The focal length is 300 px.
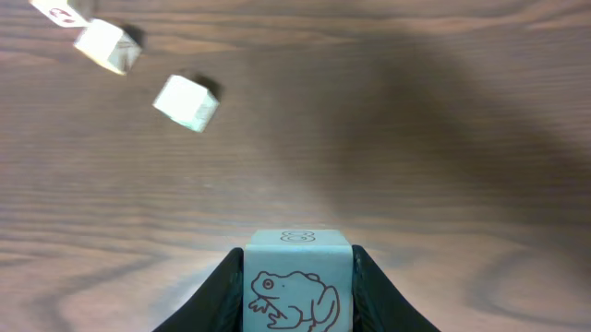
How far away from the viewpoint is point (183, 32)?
0.28 m

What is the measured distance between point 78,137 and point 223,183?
143mm

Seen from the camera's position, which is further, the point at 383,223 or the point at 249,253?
the point at 383,223

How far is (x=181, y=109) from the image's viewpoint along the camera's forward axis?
9.11 inches

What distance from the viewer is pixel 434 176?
234mm

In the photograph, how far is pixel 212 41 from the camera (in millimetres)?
277

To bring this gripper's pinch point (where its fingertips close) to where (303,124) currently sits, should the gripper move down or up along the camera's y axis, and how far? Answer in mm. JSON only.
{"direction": "up", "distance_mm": 69}

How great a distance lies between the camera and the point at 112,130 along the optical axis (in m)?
0.27

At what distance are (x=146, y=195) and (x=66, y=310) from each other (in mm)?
108

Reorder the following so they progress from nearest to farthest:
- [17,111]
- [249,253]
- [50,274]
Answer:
[249,253] → [50,274] → [17,111]

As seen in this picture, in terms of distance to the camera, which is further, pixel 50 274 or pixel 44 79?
pixel 44 79

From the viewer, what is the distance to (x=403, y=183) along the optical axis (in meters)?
0.23

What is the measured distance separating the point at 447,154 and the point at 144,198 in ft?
0.82

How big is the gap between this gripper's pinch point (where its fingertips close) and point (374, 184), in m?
0.16

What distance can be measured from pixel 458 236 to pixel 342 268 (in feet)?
0.61

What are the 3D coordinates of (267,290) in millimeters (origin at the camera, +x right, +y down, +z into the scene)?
(-7, 33, 78)

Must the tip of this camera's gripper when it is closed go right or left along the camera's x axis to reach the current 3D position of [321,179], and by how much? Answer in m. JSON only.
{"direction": "right", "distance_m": 0.024}

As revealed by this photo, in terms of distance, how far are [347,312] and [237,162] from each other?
18.6 centimetres

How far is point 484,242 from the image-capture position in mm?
221

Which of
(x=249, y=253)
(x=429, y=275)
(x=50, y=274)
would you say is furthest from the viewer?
(x=50, y=274)

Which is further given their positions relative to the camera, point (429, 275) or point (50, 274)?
point (50, 274)

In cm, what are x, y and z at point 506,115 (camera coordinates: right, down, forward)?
(17.2, -3.9, 23.9)

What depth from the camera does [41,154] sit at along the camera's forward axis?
267 mm

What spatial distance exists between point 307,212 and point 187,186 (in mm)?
101

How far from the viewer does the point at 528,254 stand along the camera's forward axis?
0.22 metres

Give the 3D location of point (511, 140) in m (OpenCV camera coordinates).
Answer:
(0.173, -0.019, 0.235)

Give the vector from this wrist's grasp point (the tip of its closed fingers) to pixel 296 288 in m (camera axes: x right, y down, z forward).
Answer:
(0.001, -0.002, -0.016)
